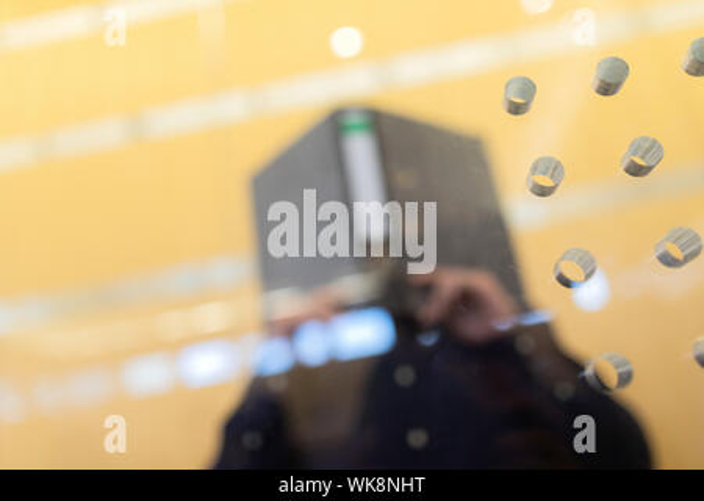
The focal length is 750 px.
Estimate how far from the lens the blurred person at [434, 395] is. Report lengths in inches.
36.4 inches
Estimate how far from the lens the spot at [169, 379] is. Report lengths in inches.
39.6 inches
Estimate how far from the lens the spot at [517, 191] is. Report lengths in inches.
35.7 inches
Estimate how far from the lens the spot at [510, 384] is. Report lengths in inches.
36.1 inches
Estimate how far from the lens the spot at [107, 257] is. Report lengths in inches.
40.2 inches
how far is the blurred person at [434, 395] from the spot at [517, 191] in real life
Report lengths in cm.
26.7 centimeters
